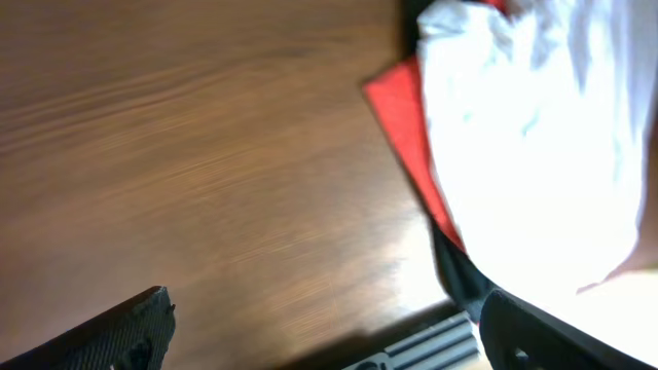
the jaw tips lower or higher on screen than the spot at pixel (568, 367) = higher
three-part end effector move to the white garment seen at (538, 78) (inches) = 8.7 right, 1.1 up, 11.6 forward
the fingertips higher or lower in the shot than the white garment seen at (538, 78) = lower
